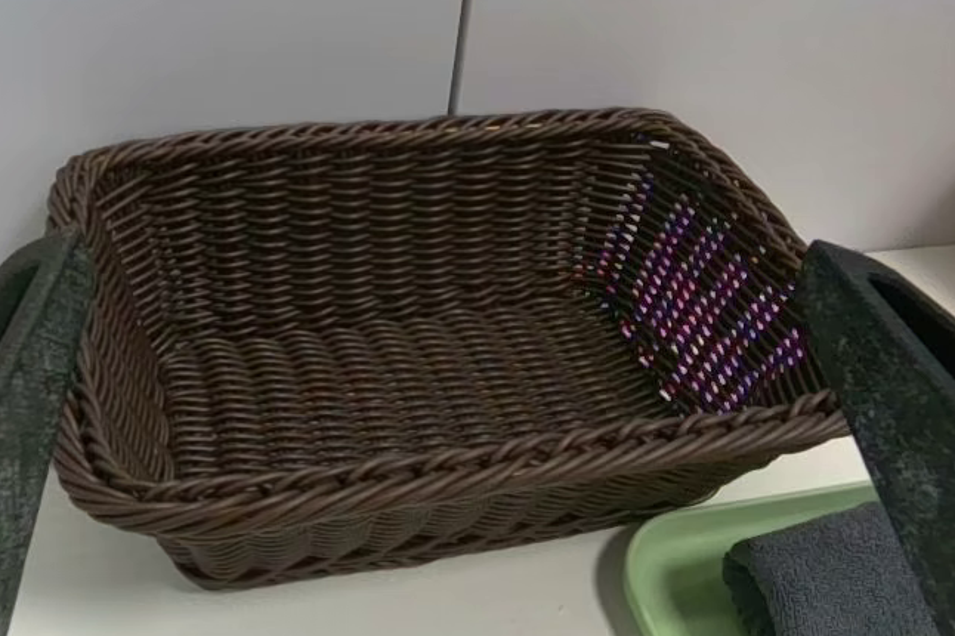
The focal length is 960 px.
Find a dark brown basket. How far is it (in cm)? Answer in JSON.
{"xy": [445, 342], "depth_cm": 46.6}
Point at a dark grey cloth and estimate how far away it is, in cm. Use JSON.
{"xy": [819, 579], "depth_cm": 33.2}
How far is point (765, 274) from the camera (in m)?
0.397
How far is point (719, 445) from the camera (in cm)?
31.0
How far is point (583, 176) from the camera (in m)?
0.465
